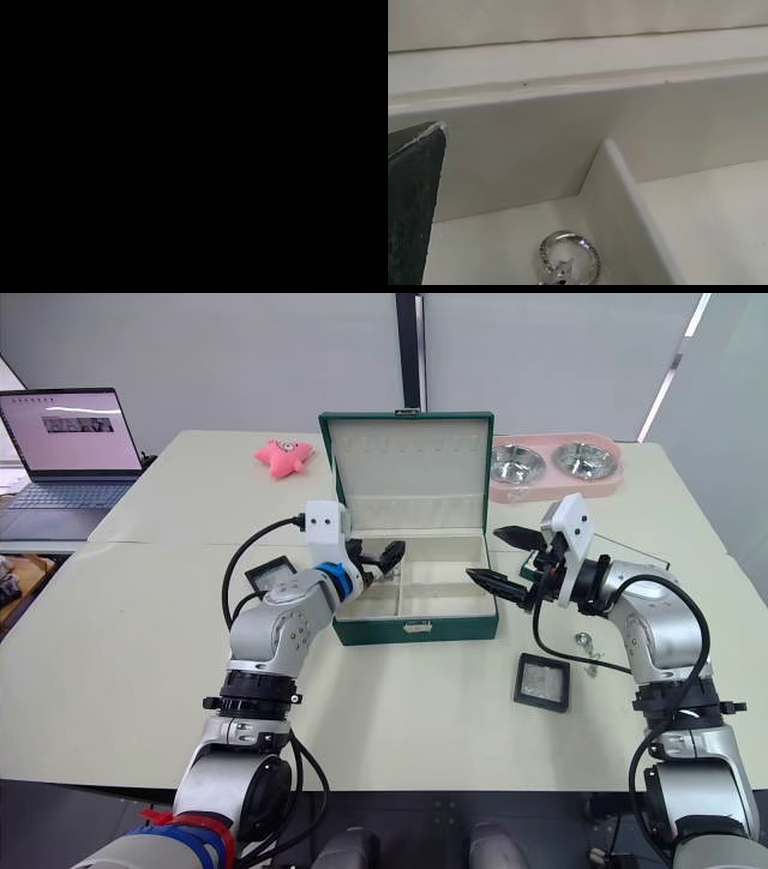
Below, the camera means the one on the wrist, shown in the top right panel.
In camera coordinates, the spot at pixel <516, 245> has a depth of 16.1 cm.
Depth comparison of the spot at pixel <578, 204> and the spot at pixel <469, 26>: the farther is the spot at pixel <578, 204>.
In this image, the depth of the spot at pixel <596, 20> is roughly 15.1 cm.
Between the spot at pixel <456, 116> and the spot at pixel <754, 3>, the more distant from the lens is the spot at pixel <754, 3>.
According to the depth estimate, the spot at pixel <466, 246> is 15.8 cm from the camera.
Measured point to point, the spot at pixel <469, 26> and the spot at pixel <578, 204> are 7.0 cm apart.
